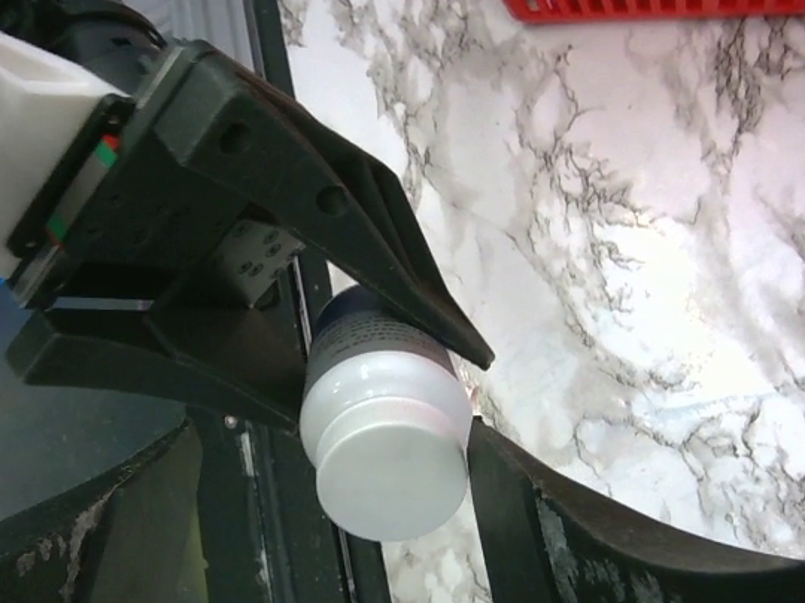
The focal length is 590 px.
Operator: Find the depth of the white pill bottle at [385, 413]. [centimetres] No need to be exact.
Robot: 14 cm
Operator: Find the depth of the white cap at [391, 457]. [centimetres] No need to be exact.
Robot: 15 cm
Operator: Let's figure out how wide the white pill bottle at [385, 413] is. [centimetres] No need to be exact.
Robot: 5 cm
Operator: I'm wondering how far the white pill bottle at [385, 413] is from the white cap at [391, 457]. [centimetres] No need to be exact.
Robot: 1 cm
